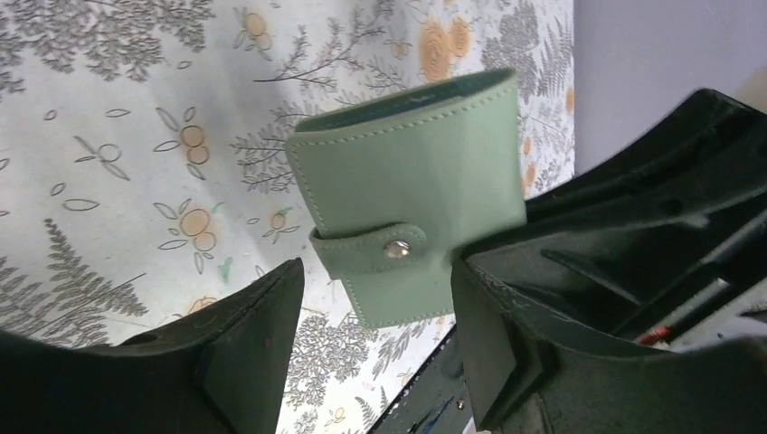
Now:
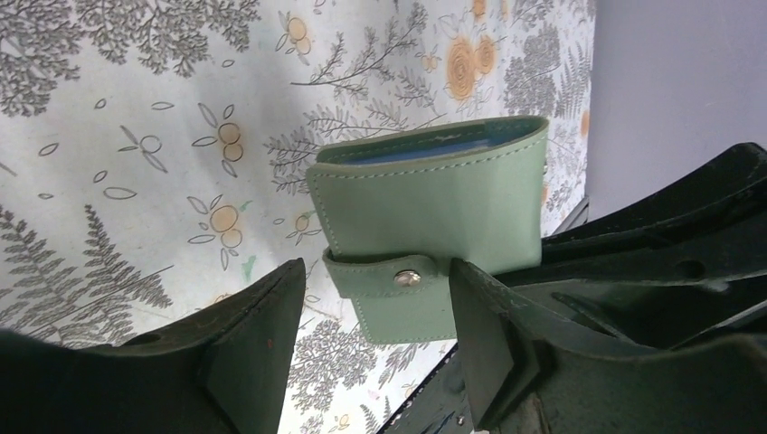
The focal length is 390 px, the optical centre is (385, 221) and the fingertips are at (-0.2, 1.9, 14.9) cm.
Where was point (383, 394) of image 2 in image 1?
[379, 385]
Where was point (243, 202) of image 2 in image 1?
[214, 204]
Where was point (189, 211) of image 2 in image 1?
[157, 217]
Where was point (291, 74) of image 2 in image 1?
[253, 71]
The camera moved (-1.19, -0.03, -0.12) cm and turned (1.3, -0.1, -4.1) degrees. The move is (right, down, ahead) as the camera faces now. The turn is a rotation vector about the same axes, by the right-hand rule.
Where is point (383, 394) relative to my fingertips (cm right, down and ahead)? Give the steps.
In image 1: (379, 385)
Lens distortion: small
Without the rotation = (379, 385) rotated by (-1.3, 0.1, 4.1) degrees = (367, 395)
Disparity in x = 367 - 383 = -16 px
Pixels from centre = 367 - 385 = -18 px
Depth = (focal length * move right - pixels from centre * move ahead) / disparity = (390 * (-1.19) - (-18) * (-0.12)) / (-16) = (-464.1 - 2.16) / (-16) = -466.26 / (-16) = 29.1 cm
Right of the camera = (x - centre x) * depth / focal length = (383 - 385) * 29.1 / 390 = -0.1 cm
Down from the camera = (y - centre y) * depth / focal length = (394 - 221) * 29.1 / 390 = 12.9 cm
From the fingertips = (right, down, depth) - fingertips = (-0.1, 12.9, 29.1) - (-0.2, 1.9, 14.9) = (0.1, 11.0, 14.2) cm
Between the fingers? no
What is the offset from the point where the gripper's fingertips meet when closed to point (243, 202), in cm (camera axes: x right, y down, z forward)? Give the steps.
In image 1: (214, 204)
Lens distortion: small
Without the rotation = (214, 204) rotated by (-1.3, 0.1, 4.1) degrees = (216, 201)
Disparity in x = 216 - 243 = -27 px
Pixels from centre = 216 - 385 = -169 px
Depth = (focal length * move right - pixels from centre * move ahead) / disparity = (390 * (-1.19) - (-169) * (-0.12)) / (-27) = (-464.1 - 20.28) / (-27) = -484.38 / (-27) = 17.9 cm
Right of the camera = (x - centre x) * depth / focal length = (243 - 385) * 17.9 / 390 = -6.5 cm
Down from the camera = (y - centre y) * depth / focal length = (202 - 221) * 17.9 / 390 = -0.9 cm
From the fingertips = (right, down, depth) - fingertips = (-6.5, -0.9, 17.9) - (-0.2, 1.9, 14.9) = (-6.3, -2.8, 3.0) cm
Between the fingers? no
